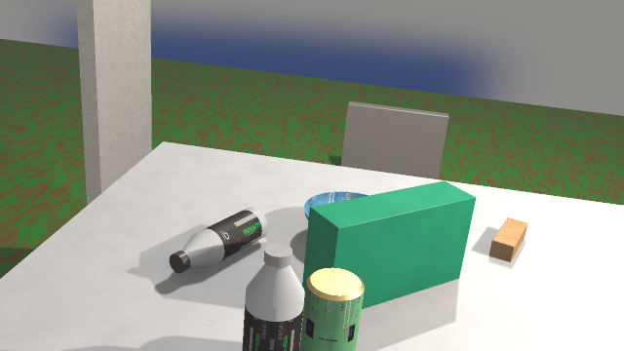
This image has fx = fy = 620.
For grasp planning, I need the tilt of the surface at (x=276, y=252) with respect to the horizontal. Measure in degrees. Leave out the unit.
2
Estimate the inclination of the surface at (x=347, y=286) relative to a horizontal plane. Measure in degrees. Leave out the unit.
0
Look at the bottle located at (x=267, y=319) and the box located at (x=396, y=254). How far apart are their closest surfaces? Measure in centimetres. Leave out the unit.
10.6
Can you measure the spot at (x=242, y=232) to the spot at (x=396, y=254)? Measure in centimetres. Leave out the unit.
24.5
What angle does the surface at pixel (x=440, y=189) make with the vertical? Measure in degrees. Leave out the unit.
90
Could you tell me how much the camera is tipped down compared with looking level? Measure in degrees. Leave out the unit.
22
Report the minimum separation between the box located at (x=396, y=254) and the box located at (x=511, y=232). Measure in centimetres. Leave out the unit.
10.3
